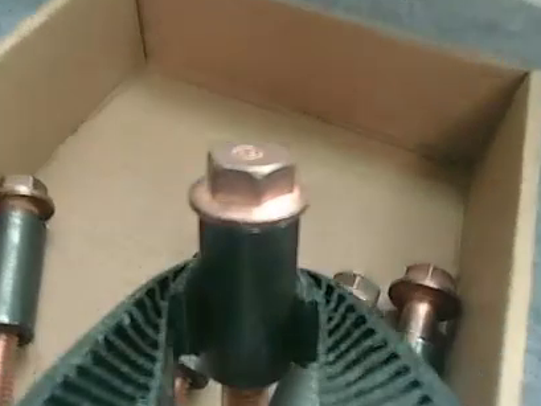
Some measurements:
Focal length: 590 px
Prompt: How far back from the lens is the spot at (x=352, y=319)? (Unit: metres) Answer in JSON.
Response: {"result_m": 0.104}

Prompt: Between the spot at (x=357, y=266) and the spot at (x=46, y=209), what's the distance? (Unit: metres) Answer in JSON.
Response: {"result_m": 0.098}

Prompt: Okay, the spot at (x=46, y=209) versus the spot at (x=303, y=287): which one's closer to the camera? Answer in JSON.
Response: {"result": "spot at (x=303, y=287)"}

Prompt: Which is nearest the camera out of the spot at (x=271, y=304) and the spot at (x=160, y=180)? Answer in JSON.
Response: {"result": "spot at (x=271, y=304)"}

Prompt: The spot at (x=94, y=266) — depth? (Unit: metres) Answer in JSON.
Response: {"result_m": 0.186}

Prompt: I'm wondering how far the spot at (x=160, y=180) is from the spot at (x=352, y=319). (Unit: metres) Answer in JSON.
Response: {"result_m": 0.120}

